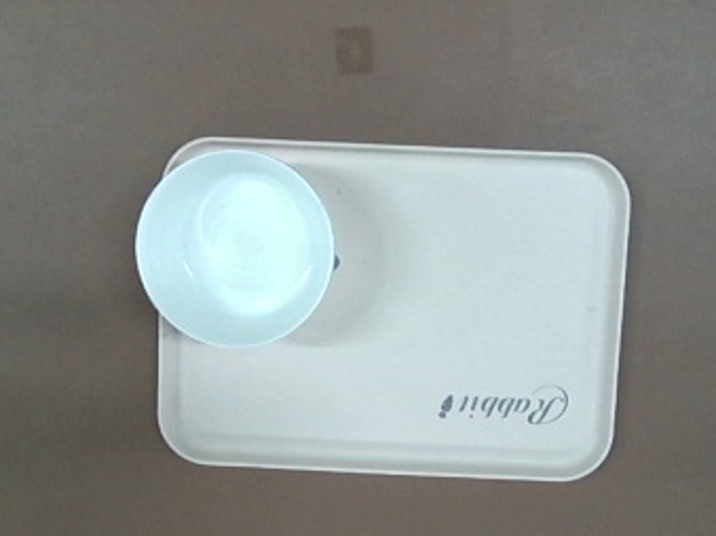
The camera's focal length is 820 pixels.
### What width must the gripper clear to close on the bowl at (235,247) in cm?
about 11.9 cm

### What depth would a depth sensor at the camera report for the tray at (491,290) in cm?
about 54.6 cm

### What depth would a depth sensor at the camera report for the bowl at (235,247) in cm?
about 53.1 cm

